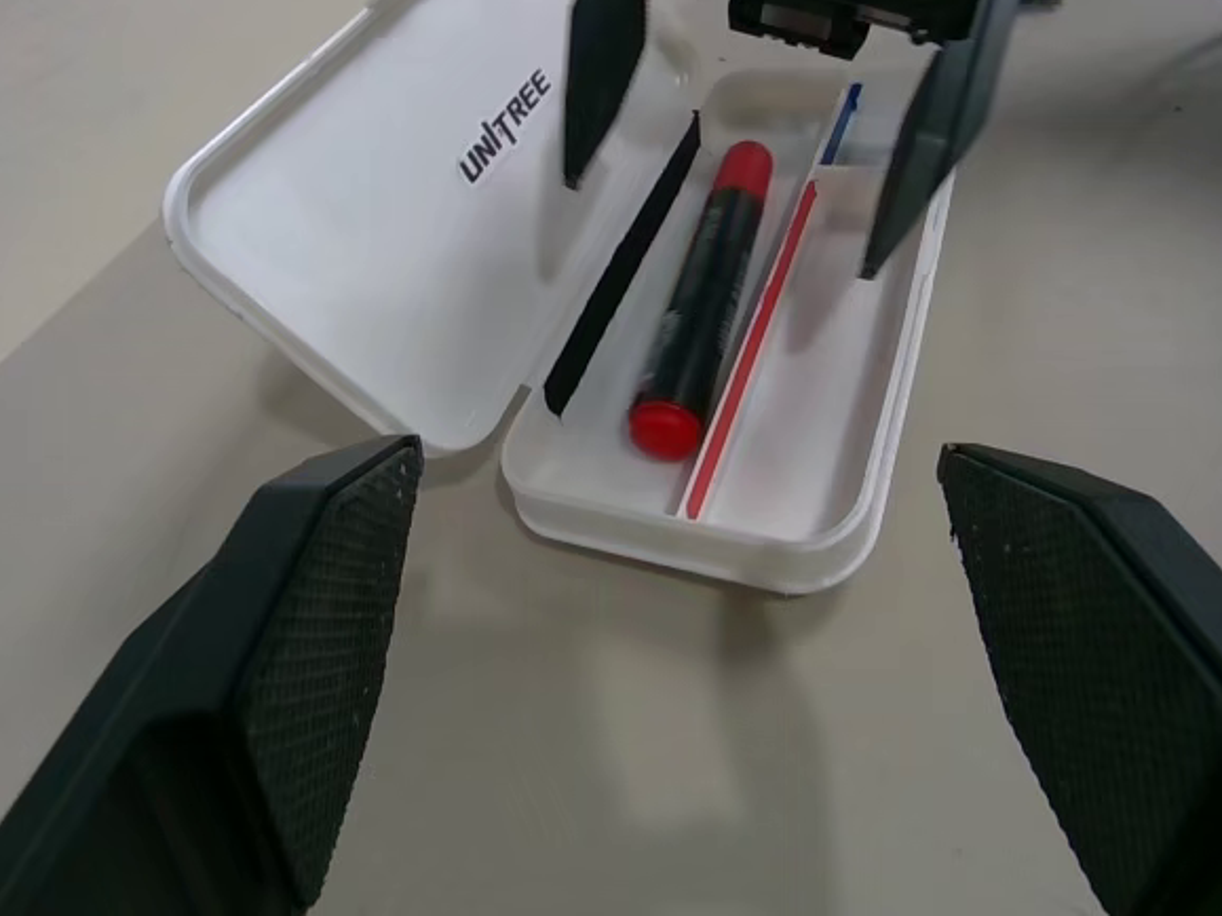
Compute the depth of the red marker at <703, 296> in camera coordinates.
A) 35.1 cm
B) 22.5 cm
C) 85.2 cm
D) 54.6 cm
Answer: B
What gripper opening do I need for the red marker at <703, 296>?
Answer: 1.8 cm
